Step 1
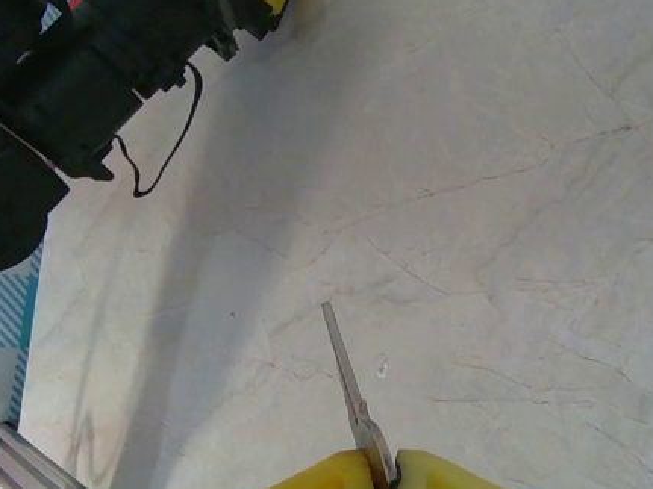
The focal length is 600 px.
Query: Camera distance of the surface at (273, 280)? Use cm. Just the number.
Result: 37.4
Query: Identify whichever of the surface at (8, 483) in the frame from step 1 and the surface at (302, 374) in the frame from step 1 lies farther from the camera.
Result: surface at (8, 483) in the frame from step 1
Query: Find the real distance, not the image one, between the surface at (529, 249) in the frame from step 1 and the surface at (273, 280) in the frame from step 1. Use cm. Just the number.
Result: 17.4
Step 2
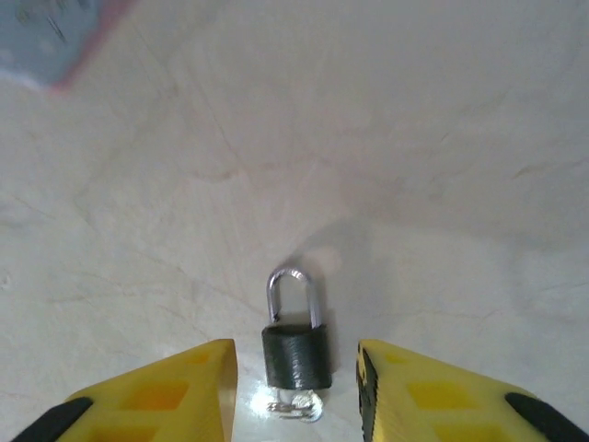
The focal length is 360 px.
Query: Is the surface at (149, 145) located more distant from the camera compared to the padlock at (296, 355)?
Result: Yep
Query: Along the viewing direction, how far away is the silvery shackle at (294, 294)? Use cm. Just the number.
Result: 18.1
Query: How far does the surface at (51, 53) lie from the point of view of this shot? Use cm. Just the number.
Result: 20.8
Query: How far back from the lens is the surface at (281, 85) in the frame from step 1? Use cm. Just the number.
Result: 39.6
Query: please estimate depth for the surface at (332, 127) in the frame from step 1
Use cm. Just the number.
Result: 35.3
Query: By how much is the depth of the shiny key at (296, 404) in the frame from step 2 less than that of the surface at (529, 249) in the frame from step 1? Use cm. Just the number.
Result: 6.7
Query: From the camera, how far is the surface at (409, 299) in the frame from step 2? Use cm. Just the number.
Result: 16.9
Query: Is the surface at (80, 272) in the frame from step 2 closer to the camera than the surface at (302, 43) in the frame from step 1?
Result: Yep
